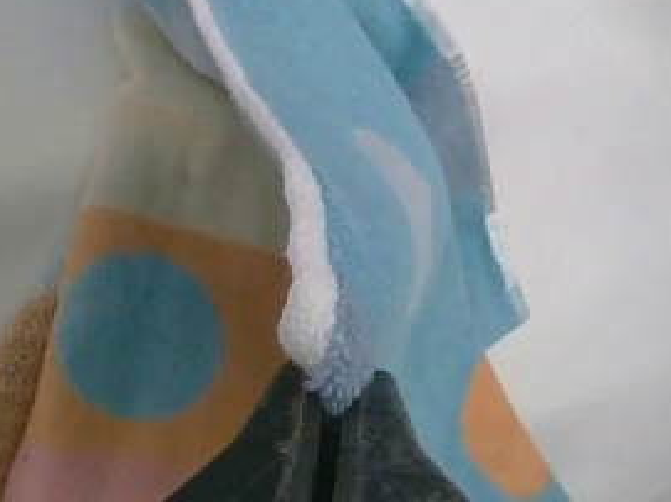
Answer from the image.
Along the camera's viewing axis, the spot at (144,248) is 26.2 cm out.
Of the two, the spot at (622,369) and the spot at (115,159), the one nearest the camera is the spot at (115,159).
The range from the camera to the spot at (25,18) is 26.3 cm.
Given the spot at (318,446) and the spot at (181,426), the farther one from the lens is the spot at (181,426).
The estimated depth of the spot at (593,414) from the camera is 36.4 cm.
